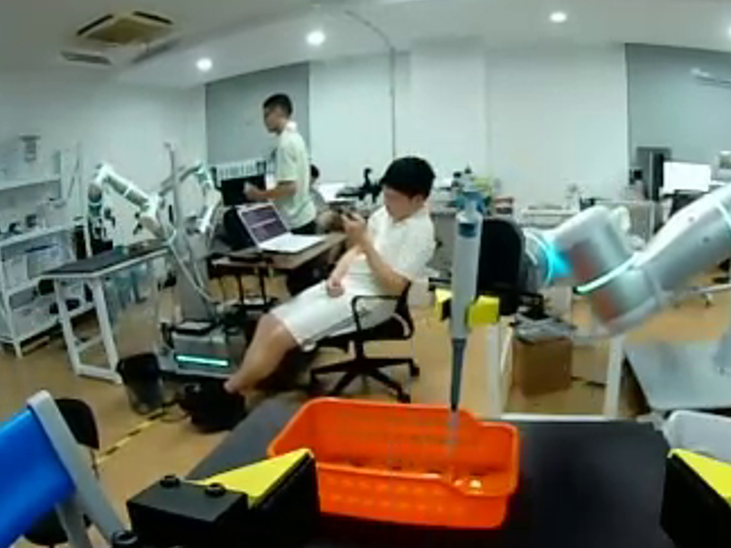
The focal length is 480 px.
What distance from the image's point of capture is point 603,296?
1.971ft

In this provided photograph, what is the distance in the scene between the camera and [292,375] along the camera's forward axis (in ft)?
8.890

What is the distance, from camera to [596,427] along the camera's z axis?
64.4 cm

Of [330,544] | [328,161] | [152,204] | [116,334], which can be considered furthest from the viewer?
[328,161]

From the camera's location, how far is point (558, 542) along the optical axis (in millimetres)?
437

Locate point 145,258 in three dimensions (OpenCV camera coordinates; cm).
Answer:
(-153.7, -11.0, 306.7)

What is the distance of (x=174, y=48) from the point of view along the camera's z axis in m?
4.057

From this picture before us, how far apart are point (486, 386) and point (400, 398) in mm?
487

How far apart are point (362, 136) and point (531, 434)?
16.962ft

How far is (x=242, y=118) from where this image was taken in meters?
5.974

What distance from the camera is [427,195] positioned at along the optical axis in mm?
2323

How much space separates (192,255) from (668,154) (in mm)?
4764

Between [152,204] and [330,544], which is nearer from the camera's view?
[330,544]

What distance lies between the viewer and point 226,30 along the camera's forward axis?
152.57 inches

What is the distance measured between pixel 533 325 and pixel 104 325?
2615 mm

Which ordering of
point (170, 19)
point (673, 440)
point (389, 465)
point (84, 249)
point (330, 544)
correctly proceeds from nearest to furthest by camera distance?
point (330, 544) < point (389, 465) < point (673, 440) < point (170, 19) < point (84, 249)

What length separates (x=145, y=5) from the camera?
3.031 meters

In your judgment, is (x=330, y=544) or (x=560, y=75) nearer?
(x=330, y=544)

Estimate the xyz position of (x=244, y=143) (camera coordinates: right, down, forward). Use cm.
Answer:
(-164.9, -168.6, 604.0)

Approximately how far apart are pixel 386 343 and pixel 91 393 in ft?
6.710

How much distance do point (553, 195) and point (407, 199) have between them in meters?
3.224

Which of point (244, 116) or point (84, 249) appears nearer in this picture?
point (84, 249)

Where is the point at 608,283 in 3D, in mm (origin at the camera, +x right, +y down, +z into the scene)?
(328, 12, 593)
